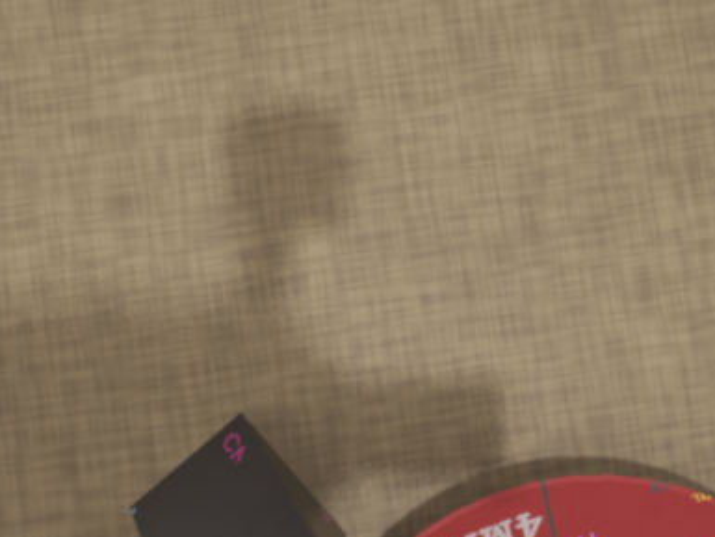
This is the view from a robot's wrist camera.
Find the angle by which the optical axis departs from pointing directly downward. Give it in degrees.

about 8°

